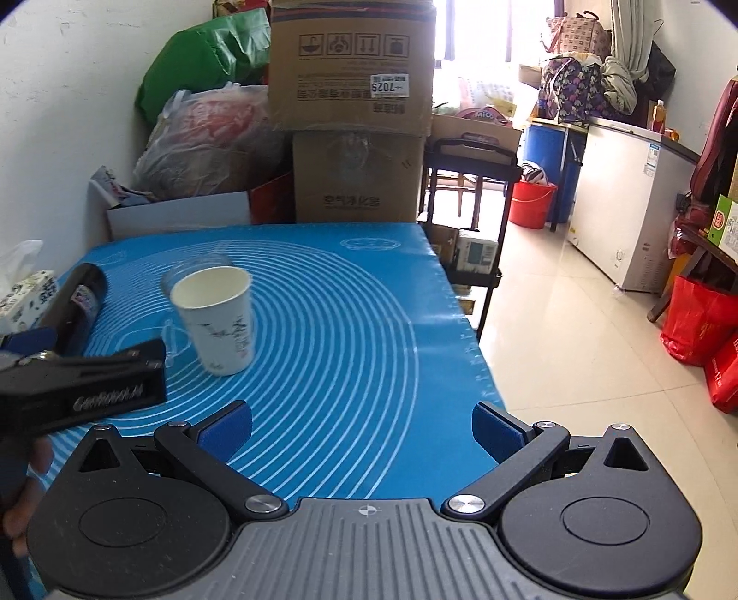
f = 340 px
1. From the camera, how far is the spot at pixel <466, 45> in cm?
211.1
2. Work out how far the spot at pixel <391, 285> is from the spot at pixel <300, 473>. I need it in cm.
27.0
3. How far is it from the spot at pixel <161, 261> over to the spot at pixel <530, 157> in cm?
234.1
